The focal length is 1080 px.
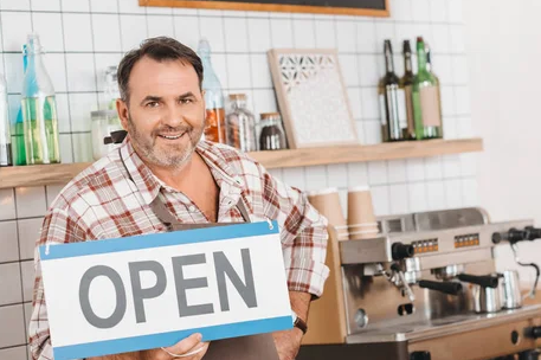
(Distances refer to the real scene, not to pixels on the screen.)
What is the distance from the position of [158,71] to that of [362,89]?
164cm

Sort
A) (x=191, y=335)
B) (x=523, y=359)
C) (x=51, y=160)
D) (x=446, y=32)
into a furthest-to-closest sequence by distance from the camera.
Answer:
(x=446, y=32) > (x=523, y=359) > (x=51, y=160) > (x=191, y=335)

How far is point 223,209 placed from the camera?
91.5 inches

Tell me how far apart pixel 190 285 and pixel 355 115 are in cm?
185

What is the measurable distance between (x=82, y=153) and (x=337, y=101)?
0.97 m

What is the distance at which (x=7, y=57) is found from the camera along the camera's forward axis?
9.40 feet

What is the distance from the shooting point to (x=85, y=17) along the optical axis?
10.0 ft

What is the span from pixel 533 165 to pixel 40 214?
73.4 inches

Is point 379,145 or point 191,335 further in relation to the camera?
point 379,145

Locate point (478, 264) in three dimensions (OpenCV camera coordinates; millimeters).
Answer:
(649, 264, 3398)

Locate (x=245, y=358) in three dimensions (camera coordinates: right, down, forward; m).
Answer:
(-0.05, 0.36, 2.19)

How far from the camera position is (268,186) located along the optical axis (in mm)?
2524

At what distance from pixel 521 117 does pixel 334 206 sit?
41.5 inches

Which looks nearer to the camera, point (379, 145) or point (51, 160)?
point (51, 160)

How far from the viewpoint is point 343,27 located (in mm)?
3702

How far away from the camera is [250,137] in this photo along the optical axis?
3.26 m

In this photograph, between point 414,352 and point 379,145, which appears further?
point 379,145

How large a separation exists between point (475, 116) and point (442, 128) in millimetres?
301

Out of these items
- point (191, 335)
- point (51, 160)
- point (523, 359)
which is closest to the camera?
point (191, 335)

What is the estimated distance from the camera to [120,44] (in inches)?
123

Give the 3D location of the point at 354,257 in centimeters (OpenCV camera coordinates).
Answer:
(23, 22, 302)

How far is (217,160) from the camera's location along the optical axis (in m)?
2.42

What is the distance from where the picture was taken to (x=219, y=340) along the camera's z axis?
2.17m
